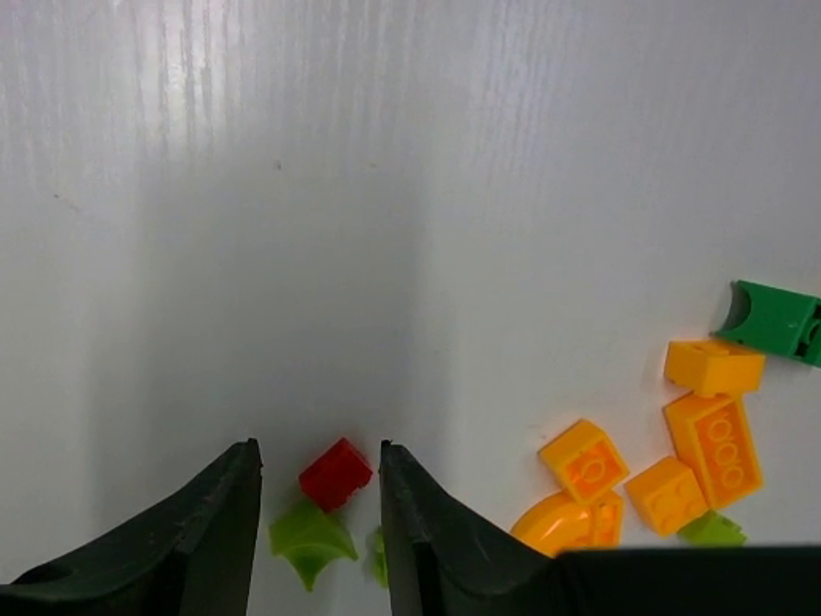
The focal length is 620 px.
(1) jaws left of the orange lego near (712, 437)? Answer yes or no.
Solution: Yes.
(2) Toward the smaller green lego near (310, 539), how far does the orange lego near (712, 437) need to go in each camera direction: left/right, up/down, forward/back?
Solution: Left 0.106 meters; down 0.024 meters; back 0.012 meters.
